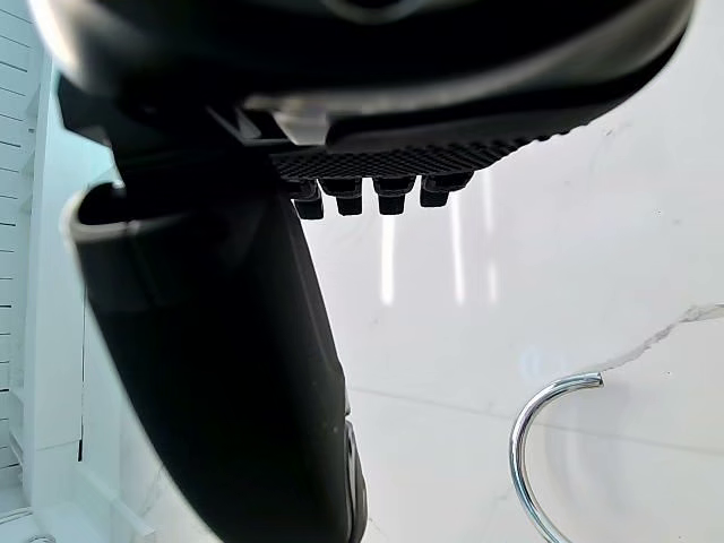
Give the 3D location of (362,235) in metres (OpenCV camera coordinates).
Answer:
(-0.010, -0.080, 0.698)

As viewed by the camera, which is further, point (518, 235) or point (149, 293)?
point (518, 235)

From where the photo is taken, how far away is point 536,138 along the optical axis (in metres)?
0.063

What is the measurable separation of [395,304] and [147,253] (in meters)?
0.602

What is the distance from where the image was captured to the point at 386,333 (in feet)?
2.123

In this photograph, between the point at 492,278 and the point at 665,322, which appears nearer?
the point at 665,322

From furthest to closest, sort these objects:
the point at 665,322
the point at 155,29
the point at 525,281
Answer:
1. the point at 525,281
2. the point at 665,322
3. the point at 155,29

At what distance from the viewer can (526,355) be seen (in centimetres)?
49.0

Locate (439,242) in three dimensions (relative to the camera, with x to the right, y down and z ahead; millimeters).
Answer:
(124, -56, 590)

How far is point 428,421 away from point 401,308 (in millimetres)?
197

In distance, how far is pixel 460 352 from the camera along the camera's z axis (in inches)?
21.73

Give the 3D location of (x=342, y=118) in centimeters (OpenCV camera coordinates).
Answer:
(-0.4, -2.6, 5.6)

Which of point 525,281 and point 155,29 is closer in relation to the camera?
point 155,29

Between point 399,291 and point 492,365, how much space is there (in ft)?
0.669

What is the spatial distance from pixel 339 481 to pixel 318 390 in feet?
0.073

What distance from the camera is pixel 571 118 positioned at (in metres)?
0.054

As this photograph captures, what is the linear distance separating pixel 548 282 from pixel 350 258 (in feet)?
1.233

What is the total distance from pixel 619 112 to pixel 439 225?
0.922 ft

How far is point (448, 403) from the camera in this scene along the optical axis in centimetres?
56.1

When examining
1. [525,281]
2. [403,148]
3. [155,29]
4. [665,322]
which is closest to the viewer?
[155,29]

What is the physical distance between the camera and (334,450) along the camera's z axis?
66 mm

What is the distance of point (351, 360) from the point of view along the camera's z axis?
2.284 ft

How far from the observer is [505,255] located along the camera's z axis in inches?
20.53
